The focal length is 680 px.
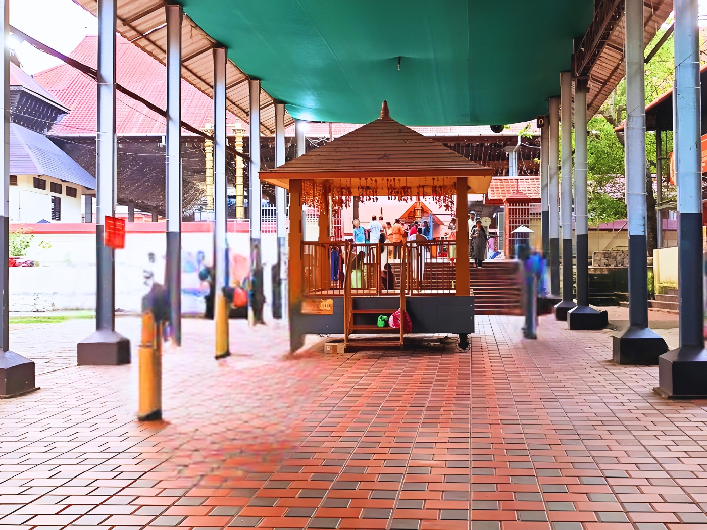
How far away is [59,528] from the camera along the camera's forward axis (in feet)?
11.0

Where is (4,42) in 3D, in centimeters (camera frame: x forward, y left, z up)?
(703, 356, 228)

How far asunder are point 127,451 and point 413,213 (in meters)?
21.5

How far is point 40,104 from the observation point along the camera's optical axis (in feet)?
79.7

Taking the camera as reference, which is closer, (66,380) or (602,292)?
(66,380)

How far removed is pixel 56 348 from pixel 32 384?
13.4 feet

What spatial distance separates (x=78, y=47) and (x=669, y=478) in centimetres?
3254

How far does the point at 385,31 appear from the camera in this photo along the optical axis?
11.4 m

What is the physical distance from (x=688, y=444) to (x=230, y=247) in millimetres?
15387

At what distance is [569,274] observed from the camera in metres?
15.2

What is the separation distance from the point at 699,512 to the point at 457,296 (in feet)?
23.2

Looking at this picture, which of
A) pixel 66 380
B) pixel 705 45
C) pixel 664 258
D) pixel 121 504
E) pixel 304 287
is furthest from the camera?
pixel 705 45

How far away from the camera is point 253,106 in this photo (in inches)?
600

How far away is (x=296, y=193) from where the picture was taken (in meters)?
10.7

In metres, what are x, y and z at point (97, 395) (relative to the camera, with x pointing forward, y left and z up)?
(6.91, 2.58, -1.32)

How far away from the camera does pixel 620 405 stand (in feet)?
20.5

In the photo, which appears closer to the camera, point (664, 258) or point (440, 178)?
point (440, 178)

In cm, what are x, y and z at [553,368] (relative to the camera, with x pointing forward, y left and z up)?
(859, -252, -130)

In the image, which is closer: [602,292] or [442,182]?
[442,182]

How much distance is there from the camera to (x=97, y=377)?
8003mm

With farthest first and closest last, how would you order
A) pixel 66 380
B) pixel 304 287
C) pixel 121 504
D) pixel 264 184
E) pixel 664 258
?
1. pixel 264 184
2. pixel 664 258
3. pixel 304 287
4. pixel 66 380
5. pixel 121 504

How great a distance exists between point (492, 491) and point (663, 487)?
98cm

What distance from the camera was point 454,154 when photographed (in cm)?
1052
